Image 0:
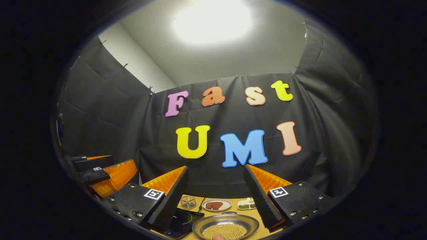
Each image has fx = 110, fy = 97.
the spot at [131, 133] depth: 85 centimetres
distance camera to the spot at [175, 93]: 118 centimetres
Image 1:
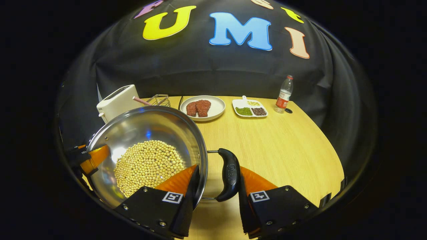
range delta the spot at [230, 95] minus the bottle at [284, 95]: 19 centimetres
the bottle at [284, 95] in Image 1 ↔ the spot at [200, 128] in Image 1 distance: 43 centimetres
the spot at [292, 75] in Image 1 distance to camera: 48 centimetres
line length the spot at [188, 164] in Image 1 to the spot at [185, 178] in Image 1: 8 centimetres
